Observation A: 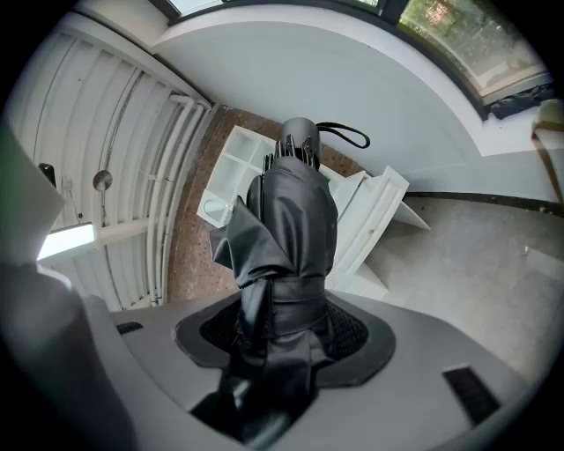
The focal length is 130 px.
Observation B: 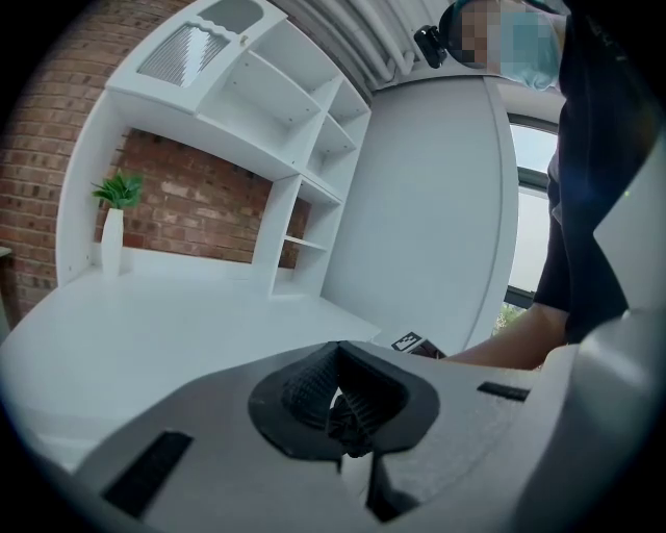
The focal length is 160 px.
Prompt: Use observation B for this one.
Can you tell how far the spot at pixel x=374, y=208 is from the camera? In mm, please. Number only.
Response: 1054

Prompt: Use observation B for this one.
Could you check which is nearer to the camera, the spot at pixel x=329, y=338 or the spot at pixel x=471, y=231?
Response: spot at pixel x=329, y=338

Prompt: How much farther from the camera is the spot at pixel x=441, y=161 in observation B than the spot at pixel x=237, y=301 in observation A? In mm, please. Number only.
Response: 695

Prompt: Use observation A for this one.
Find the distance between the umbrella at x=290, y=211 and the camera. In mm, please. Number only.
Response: 94

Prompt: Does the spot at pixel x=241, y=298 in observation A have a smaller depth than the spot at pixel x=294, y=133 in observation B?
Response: Yes

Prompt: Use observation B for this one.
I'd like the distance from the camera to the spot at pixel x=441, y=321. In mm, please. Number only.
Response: 744

